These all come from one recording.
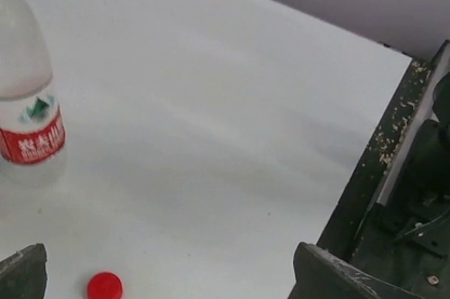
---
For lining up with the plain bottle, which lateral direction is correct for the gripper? Left.
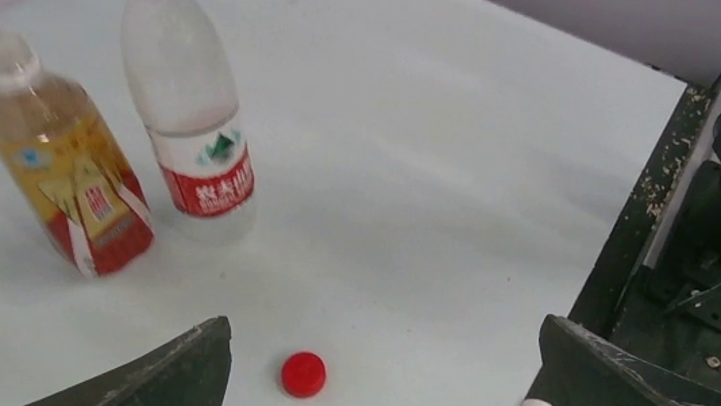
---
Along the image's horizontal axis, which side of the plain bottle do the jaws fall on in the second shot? Right.
